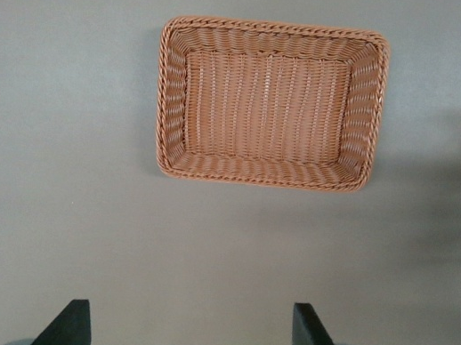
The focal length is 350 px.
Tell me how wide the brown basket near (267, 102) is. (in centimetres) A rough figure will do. 34
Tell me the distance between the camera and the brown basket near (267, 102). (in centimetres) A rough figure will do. 59
